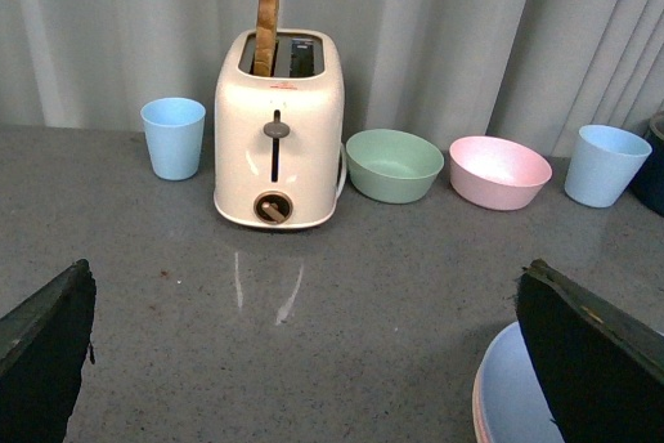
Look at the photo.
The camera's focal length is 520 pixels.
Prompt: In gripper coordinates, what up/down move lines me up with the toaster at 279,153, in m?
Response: down 0.163 m

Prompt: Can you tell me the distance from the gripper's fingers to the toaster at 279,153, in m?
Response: 0.394 m

